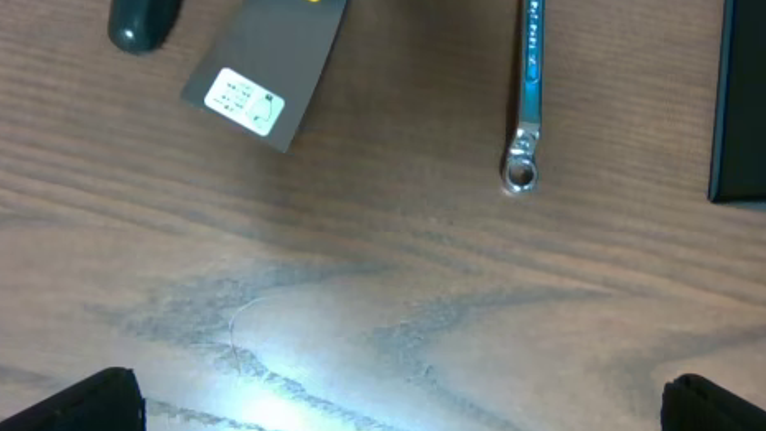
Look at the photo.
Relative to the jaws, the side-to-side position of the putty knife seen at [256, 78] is 2.5 inches to the left.
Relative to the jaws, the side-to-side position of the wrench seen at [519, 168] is 2.1 inches to the right.
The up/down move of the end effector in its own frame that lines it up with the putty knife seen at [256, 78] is 0.9 inches up.
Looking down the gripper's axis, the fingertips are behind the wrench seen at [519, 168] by 6.1 inches.
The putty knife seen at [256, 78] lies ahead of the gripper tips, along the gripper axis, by 6.2 inches.
